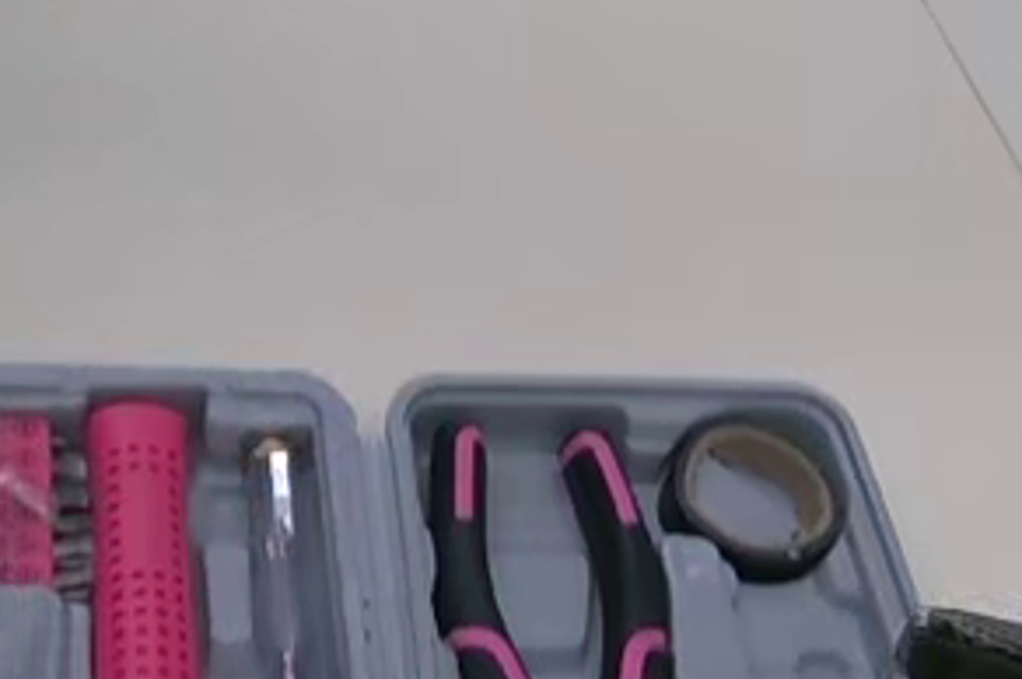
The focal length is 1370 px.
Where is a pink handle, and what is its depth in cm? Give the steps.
Position in the image: (134, 439)
Opposite edges: (97, 620), (199, 616)
Size in the image = √((199 − 97)² + (620 − 616)²) = 102 px
True size ≈ 2.1 cm
Distance = focal length × true size ÷ size in the image = 1370 × 2.1 ÷ 102 = 28.2 cm
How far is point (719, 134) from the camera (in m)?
0.425
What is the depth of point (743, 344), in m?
0.376
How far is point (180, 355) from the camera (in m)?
0.347
